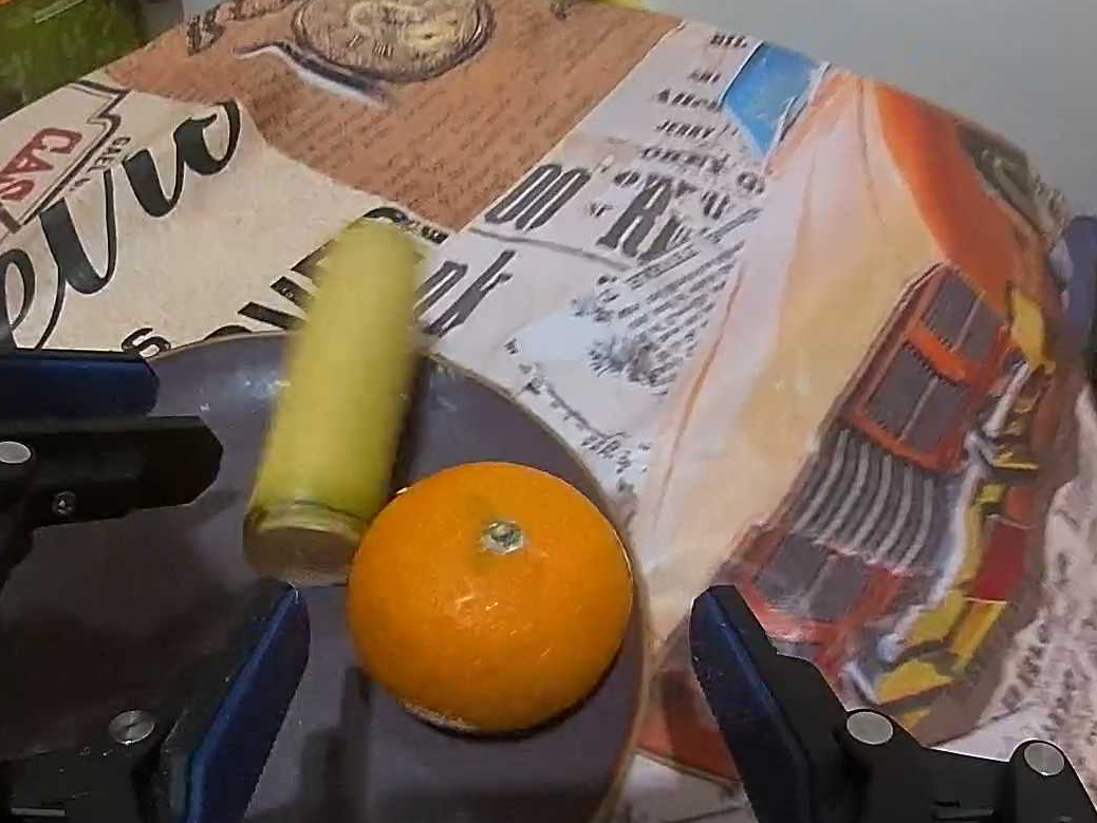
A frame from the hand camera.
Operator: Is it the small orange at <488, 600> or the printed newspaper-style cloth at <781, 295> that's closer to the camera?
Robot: Depth-wise, of the small orange at <488, 600> and the printed newspaper-style cloth at <781, 295>, the nearer is the small orange.
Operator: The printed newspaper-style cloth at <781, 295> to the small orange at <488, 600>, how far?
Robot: A straight line from the printed newspaper-style cloth at <781, 295> to the small orange at <488, 600> would be 0.181 metres long.
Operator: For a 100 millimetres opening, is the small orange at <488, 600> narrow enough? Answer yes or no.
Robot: yes
